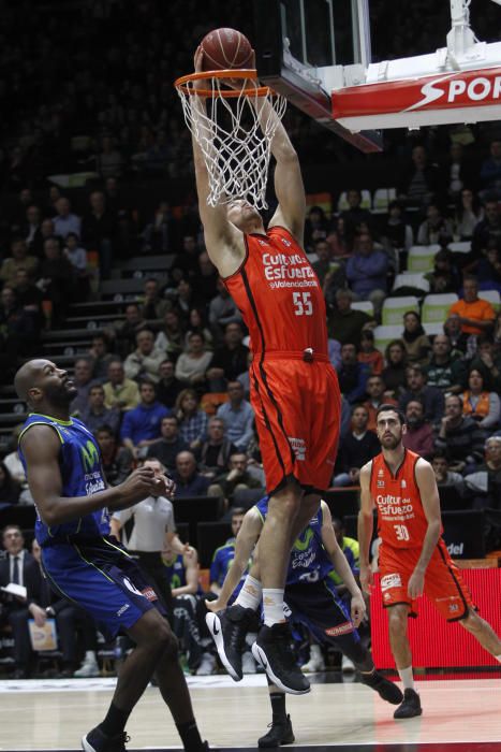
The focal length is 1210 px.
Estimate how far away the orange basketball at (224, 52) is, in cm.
598.4
